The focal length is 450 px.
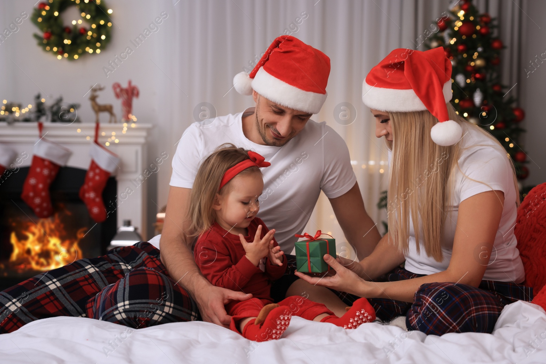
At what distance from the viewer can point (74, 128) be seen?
3159 millimetres

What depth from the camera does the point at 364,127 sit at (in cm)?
356

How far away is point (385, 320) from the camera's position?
143 centimetres

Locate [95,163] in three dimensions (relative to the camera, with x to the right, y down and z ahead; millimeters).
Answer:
(-1251, -129, 3159)

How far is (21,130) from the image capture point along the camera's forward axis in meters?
3.14

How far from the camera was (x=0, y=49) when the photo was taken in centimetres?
352

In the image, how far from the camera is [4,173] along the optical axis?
10.4 ft

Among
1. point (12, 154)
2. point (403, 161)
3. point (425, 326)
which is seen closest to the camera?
point (425, 326)

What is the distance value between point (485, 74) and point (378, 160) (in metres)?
0.97

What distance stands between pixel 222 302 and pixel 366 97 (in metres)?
0.79

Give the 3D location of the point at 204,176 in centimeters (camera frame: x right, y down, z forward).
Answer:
(-23, -2, 150)

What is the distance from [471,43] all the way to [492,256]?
2340 millimetres

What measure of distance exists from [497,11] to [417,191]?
10.1ft

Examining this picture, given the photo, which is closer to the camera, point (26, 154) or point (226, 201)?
point (226, 201)

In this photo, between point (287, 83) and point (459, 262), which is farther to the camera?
point (287, 83)

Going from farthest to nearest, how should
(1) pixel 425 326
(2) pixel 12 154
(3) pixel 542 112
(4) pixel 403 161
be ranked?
(3) pixel 542 112 → (2) pixel 12 154 → (4) pixel 403 161 → (1) pixel 425 326

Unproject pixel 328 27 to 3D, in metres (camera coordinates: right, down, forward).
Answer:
(0.44, -1.21, 3.53)

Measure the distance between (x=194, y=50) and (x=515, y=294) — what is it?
2.86m

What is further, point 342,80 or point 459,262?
point 342,80

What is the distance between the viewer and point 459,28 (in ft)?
10.4

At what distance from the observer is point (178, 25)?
136 inches

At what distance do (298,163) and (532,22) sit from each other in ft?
10.5

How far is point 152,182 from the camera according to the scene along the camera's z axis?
3550 millimetres
